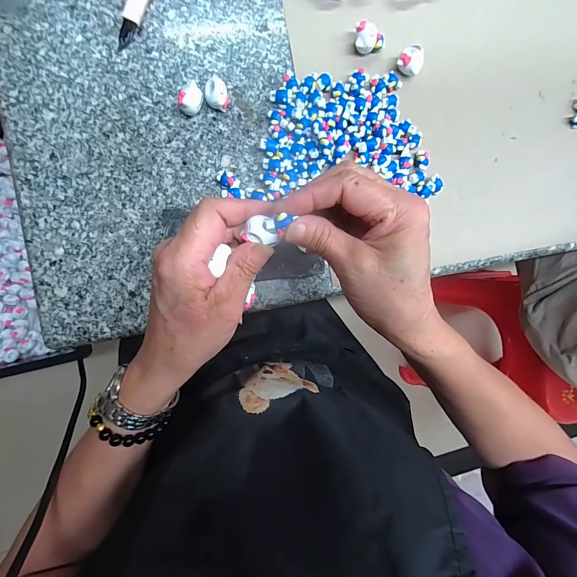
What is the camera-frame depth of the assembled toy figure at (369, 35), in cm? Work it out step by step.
Edges: (366, 19), (366, 55)
Real size across the view: about 3.7 cm
Size in the image = 55 - 19 = 36 px
Focal length: about 300 px
Distance from the camera = focal length * real size / size in the image = 300 * 3.7 / 36 = 30.8 cm
